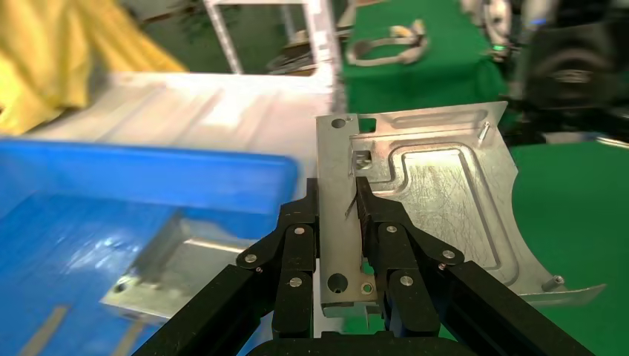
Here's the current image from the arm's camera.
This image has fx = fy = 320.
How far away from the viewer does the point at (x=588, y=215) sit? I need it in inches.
roughly 22.1 in
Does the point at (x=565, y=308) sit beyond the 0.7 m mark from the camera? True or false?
false
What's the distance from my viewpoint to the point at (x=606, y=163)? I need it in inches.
roughly 25.1 in
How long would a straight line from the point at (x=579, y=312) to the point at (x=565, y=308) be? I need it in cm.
roughly 1.6 cm
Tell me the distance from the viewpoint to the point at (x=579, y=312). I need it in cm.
roughly 45.2 cm
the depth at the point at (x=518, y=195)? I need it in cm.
roughly 63.1 cm
